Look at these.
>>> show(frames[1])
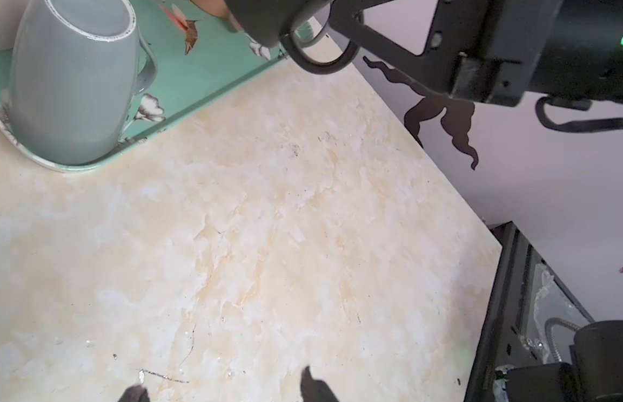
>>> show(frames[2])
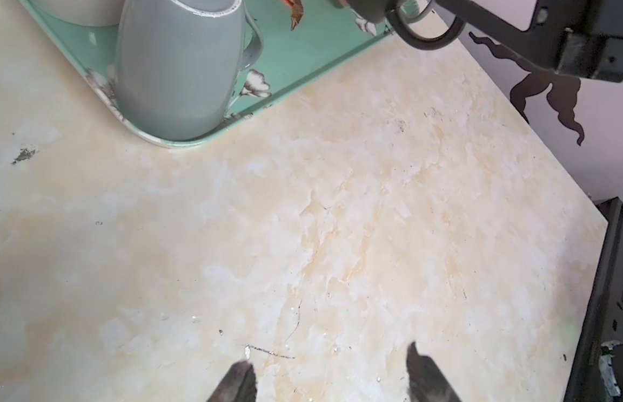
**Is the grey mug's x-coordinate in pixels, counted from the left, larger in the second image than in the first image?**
yes

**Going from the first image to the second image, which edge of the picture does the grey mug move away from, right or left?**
left

